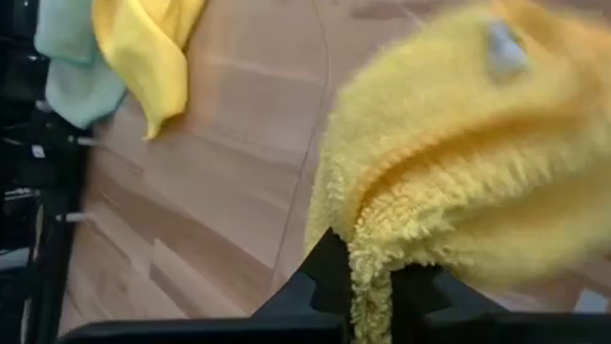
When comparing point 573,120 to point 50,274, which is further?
point 50,274

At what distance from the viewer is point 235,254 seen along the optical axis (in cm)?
31.0

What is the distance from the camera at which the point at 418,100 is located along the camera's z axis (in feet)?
0.30

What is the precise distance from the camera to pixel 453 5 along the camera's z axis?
198 mm

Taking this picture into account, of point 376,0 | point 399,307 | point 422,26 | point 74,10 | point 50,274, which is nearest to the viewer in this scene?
point 399,307

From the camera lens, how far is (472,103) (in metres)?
0.09

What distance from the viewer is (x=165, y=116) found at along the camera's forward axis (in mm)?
365

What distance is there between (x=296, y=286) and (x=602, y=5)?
0.18m

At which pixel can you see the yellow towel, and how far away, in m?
(368, 269), 0.078 m

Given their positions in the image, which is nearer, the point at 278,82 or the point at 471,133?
the point at 471,133

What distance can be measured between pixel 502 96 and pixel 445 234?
3.4 centimetres

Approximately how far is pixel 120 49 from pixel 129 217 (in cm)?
18.1

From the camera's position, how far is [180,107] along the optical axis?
36.0 cm

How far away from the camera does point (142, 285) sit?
16.23 inches

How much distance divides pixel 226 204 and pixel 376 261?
256 mm

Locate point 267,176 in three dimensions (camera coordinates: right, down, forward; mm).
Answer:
(-28, 3, 290)

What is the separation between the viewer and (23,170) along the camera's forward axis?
1.645 feet

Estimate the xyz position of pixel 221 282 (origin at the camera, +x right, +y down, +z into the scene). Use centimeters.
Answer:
(-6.9, 9.2, 32.1)
